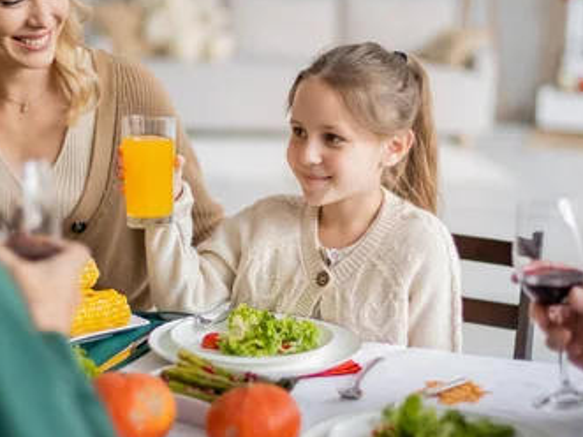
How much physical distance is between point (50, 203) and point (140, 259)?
1246mm

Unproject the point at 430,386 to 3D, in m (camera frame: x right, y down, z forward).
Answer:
(0.19, 0.23, 1.59)

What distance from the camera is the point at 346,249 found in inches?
83.4

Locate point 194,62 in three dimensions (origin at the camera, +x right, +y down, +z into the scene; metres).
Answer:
(-0.71, -1.14, 8.26)

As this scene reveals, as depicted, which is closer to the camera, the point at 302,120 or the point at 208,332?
the point at 208,332

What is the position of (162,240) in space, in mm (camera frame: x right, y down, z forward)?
(-229, 39, 2018)

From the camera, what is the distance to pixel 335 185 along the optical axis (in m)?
2.07

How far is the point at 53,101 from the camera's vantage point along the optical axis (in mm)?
2390

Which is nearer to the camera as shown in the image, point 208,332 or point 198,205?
point 208,332

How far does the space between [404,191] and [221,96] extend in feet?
19.5

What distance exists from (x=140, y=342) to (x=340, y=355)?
31cm

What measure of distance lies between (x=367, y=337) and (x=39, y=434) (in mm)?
1215

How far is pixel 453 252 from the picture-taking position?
212cm

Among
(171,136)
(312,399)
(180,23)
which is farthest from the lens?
(180,23)

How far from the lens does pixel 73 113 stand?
2.35 metres

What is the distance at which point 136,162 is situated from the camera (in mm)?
1892

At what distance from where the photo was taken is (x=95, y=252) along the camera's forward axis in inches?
92.8

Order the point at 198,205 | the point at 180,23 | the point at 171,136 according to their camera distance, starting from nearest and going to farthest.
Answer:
the point at 171,136
the point at 198,205
the point at 180,23

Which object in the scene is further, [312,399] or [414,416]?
[312,399]

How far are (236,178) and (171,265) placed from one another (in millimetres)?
4639

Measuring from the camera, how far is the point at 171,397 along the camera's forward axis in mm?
1355

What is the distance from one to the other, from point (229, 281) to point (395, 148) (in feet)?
1.35

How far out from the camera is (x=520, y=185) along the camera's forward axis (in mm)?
6897
